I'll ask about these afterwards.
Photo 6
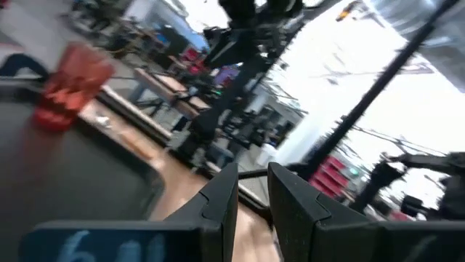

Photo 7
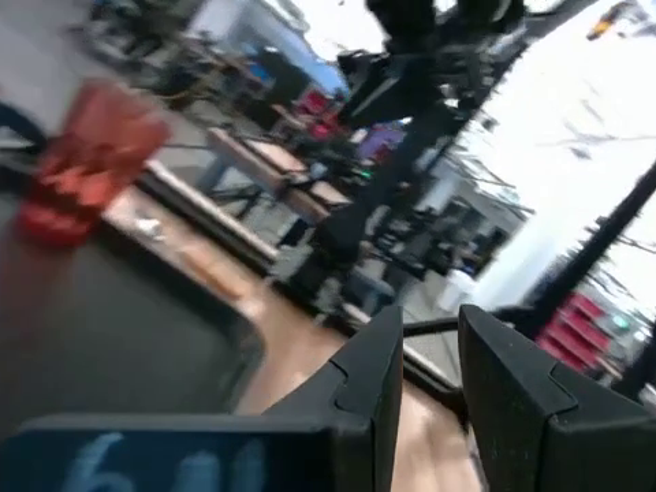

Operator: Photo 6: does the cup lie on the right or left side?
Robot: left
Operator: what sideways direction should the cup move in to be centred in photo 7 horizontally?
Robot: right
